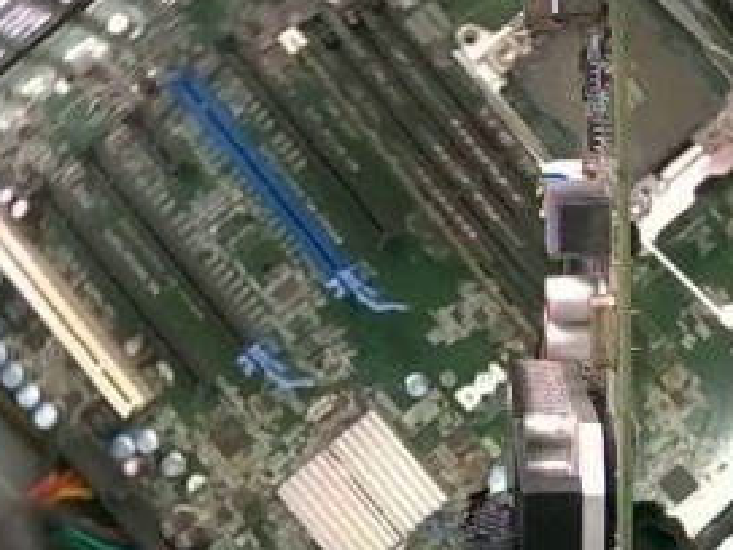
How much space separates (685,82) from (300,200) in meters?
0.142

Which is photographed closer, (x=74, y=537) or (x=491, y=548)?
(x=491, y=548)

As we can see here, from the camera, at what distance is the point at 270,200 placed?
1.217 ft

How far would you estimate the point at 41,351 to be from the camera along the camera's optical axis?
39.1 cm

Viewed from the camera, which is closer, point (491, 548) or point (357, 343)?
point (491, 548)

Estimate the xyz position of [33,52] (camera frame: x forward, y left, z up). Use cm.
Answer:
(39.3, 11.7, 8.0)

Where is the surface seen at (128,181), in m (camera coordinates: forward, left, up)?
(0.387, 0.083, 0.033)

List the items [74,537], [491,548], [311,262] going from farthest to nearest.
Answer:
[311,262] → [74,537] → [491,548]

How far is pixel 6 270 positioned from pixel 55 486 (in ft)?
0.246

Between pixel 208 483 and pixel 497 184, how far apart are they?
0.475 feet

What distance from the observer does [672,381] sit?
0.366 metres

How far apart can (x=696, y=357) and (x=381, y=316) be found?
0.367 feet

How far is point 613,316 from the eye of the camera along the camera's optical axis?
147 mm

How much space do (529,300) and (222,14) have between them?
148 mm

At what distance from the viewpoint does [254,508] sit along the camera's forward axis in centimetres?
38.3

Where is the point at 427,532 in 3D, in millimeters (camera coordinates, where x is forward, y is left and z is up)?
(373, -22, -89)

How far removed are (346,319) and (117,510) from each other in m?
0.097

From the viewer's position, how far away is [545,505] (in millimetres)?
134

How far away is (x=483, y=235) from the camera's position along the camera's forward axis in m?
0.370

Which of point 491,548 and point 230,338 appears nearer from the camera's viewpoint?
point 491,548

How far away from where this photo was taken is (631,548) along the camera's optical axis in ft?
0.440

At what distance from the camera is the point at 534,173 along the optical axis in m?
0.368

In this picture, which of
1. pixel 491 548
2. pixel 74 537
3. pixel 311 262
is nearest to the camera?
pixel 491 548
